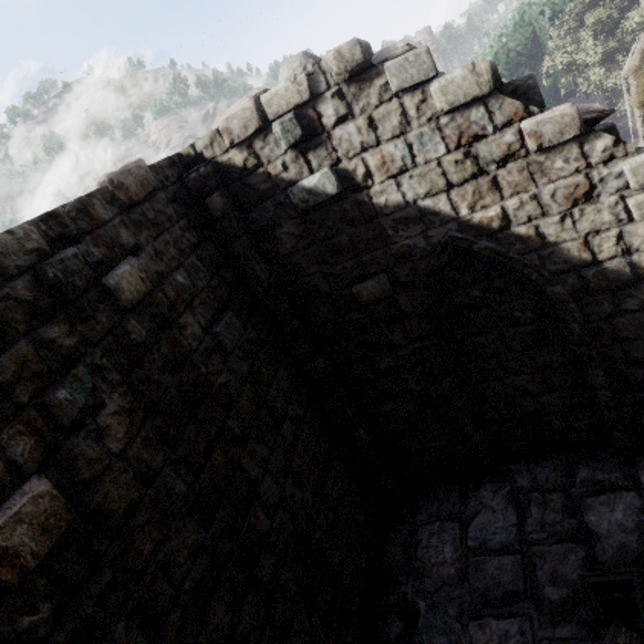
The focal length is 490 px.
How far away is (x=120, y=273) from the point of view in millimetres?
4620

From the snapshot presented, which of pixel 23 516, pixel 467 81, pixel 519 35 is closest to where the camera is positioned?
pixel 23 516

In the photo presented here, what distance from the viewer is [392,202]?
648cm

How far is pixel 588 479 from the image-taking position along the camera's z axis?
765 centimetres

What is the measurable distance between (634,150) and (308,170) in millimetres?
3885

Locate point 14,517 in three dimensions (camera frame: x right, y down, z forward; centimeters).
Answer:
(-194, 122, 310)

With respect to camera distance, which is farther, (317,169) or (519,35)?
(519,35)

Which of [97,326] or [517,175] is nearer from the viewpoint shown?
[97,326]

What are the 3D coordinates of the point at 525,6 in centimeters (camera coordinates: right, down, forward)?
(1301, -2028, 3057)

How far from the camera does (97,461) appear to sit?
12.7ft

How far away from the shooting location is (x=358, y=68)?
224 inches

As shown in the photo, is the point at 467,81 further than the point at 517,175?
No

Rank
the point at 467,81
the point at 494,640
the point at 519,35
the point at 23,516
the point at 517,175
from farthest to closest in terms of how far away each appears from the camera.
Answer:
the point at 519,35 → the point at 494,640 → the point at 517,175 → the point at 467,81 → the point at 23,516

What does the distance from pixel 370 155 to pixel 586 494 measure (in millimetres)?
5779

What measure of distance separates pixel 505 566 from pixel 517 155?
5.53 m

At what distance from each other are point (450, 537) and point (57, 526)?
6163 mm

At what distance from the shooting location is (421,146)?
6072 millimetres

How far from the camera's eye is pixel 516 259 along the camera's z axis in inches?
254

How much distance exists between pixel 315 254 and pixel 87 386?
12.7 ft

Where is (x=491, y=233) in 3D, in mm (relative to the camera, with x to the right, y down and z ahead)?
(2201, -1181, 6400)

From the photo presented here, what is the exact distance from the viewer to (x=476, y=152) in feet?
19.7

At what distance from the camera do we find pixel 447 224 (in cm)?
646

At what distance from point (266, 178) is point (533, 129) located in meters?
3.38
